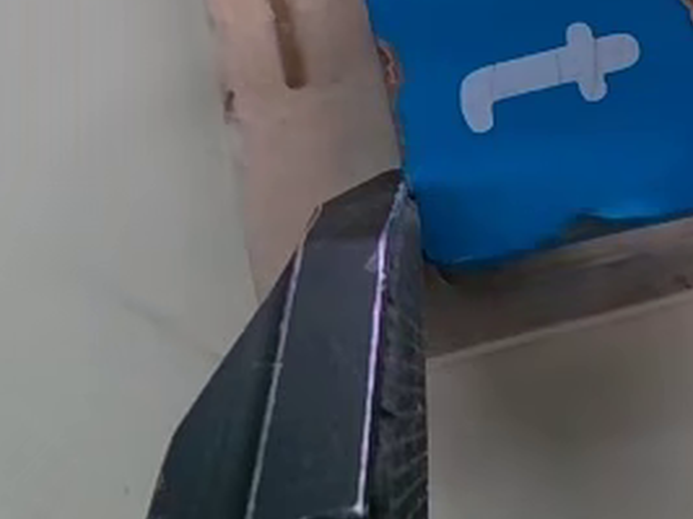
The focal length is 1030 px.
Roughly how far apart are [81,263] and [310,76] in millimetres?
33

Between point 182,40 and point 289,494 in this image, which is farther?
point 182,40

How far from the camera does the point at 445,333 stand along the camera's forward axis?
10.4 centimetres

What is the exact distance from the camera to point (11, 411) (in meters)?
0.12

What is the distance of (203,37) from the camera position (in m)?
0.12

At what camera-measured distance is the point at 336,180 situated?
11.1 cm

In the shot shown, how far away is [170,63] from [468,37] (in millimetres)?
40

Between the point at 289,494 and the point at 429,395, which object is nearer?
the point at 289,494

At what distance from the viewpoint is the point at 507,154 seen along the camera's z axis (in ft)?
0.31

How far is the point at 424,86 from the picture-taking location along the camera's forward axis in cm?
9.8

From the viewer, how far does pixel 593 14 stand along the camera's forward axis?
9.5 centimetres

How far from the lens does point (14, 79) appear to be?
4.94 inches

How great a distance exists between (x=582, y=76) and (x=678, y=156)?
0.01 metres

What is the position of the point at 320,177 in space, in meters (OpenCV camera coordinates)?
(-0.003, -0.009, 0.112)

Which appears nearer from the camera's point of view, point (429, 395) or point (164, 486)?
point (164, 486)

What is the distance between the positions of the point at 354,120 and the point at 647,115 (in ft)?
0.11

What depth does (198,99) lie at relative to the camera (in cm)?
12.0

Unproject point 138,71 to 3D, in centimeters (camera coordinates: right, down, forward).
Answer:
(-2.4, -2.2, 12.2)

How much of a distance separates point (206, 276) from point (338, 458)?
0.05 metres

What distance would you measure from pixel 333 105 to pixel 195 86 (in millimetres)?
18

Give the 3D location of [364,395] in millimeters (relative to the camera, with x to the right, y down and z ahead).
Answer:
(1, 9, 67)
